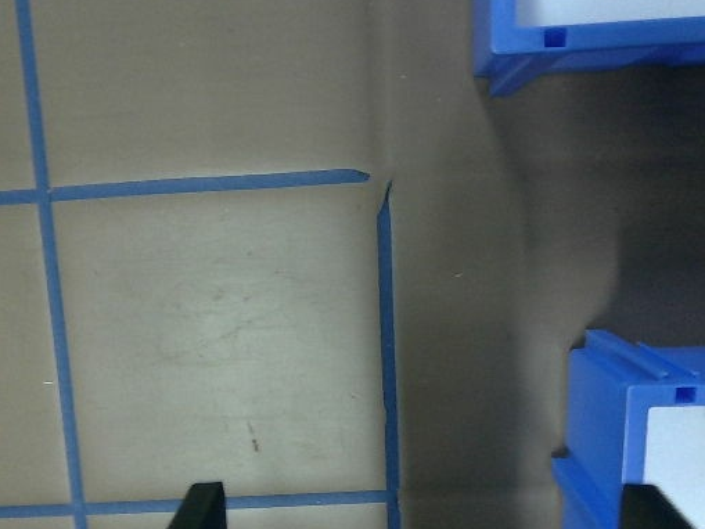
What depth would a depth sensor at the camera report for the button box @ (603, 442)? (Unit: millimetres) Depth: 397 mm.
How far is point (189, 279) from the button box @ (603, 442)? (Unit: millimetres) They're about 303 mm apart.
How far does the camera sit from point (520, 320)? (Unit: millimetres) Depth: 464 mm.
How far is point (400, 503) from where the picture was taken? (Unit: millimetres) About 482 mm from the camera.
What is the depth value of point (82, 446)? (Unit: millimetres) That's 486 mm.
